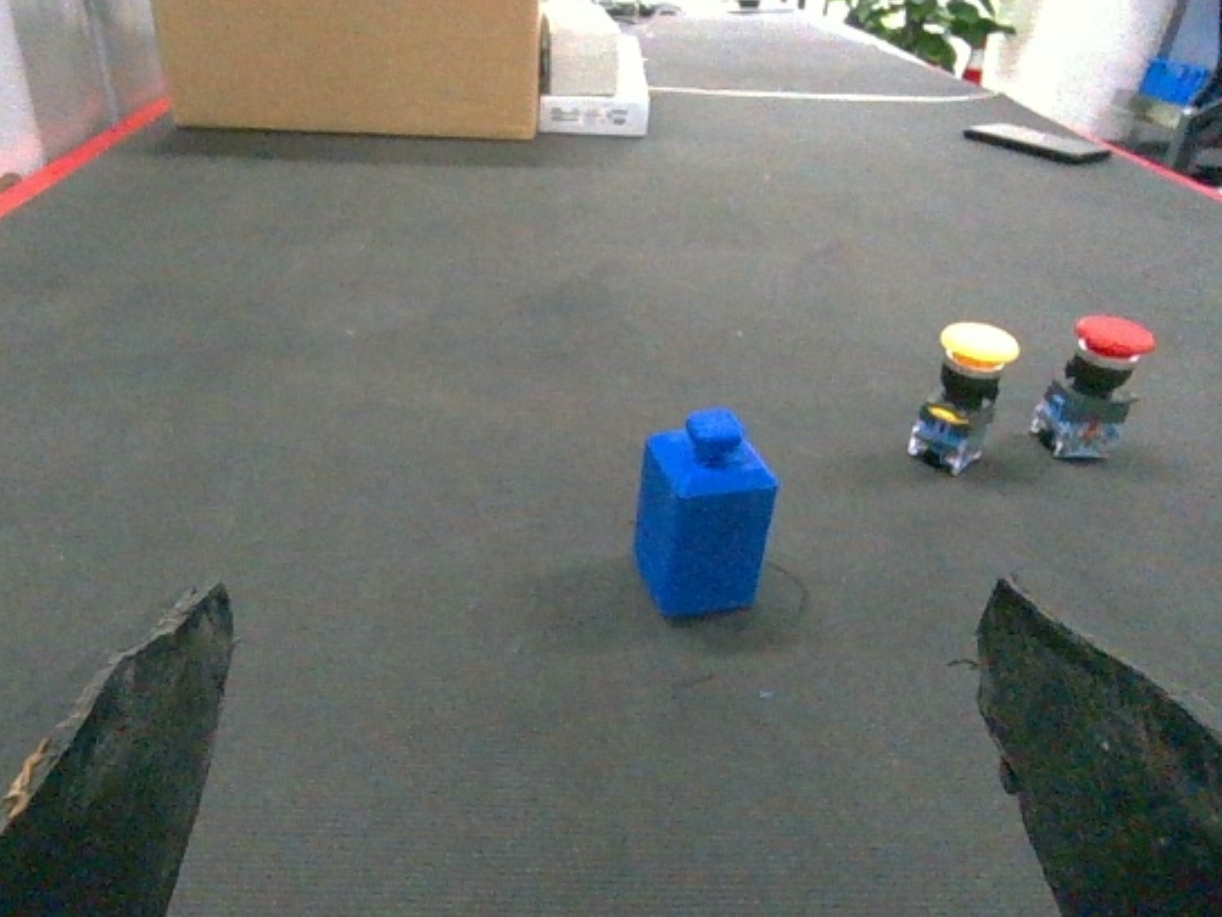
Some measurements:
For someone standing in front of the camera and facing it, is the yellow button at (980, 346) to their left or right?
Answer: Left
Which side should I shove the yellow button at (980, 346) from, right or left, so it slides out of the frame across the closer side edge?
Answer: Left
